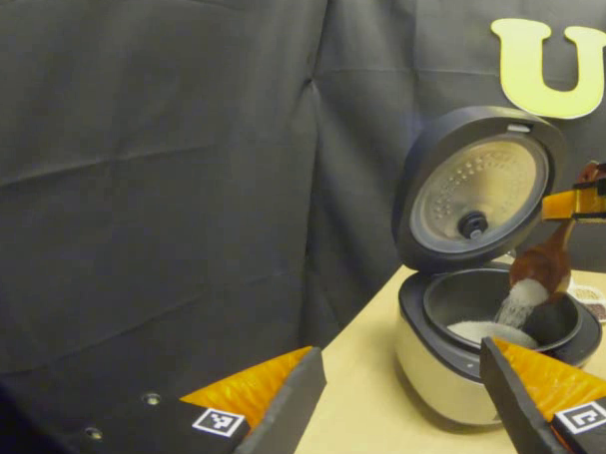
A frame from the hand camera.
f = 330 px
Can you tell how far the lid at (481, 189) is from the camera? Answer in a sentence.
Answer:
From the lens, the lid at (481, 189) is about 375 millimetres away.
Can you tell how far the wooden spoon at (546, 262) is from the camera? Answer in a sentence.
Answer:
From the lens, the wooden spoon at (546, 262) is about 283 millimetres away.
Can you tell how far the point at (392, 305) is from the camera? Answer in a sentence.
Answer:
From the lens, the point at (392, 305) is about 649 millimetres away.
